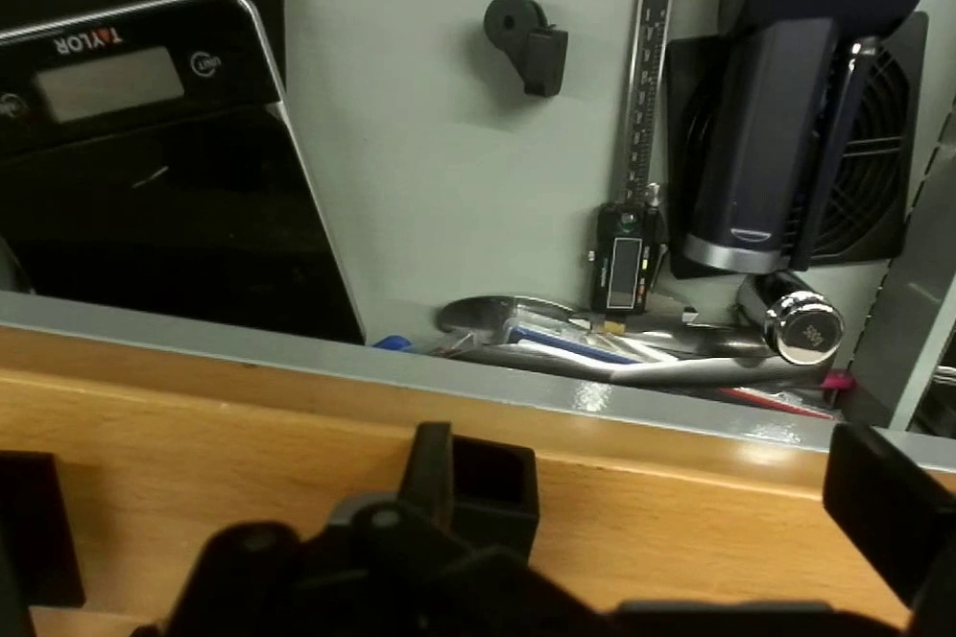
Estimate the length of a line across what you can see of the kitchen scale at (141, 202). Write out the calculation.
Real size ≈ 15.1 cm
Edge pixels: (5, 240), (296, 148)
Size in the image = sqrt((296 - 5)^2 + (240 - 148)^2) = 305 px
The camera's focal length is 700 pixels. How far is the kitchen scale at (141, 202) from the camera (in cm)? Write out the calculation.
Depth = focal length * real size / size in the image = 700 * 15.1 / 305 = 34.7 cm
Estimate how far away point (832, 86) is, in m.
0.321
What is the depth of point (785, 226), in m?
0.344
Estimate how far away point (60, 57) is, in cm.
31.5
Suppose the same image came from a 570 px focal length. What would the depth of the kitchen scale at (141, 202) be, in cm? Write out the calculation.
Depth = focal length * real size / size in the image = 570 * 15.1 / 305 = 28.2 cm
